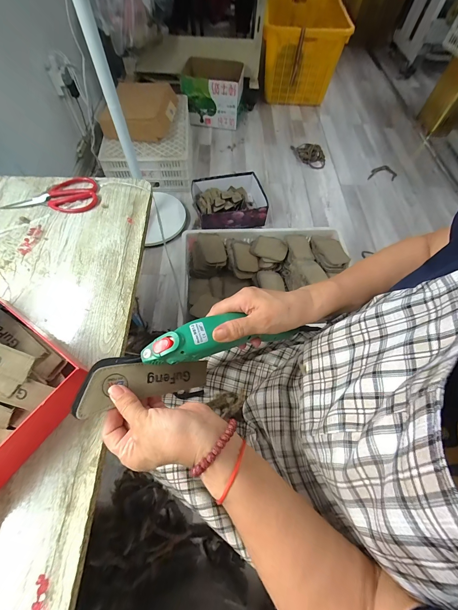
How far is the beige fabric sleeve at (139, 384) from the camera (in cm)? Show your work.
Endpoints: (74, 399), (207, 362)
True size ≈ 16.0 cm
Size in the image = sqrt((207 - 74)^2 + (399 - 362)^2) = 138 px
Focal length ≈ 250 px
Distance = focal length * true size / size in the image = 250 * 16.0 / 138 = 29.0 cm
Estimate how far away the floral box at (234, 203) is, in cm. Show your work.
Endpoints: (193, 201), (268, 201)
True size ≈ 36.1 cm
Size in the image = 268 - 193 = 75 px
Distance = focal length * true size / size in the image = 250 * 36.1 / 75 = 120.3 cm
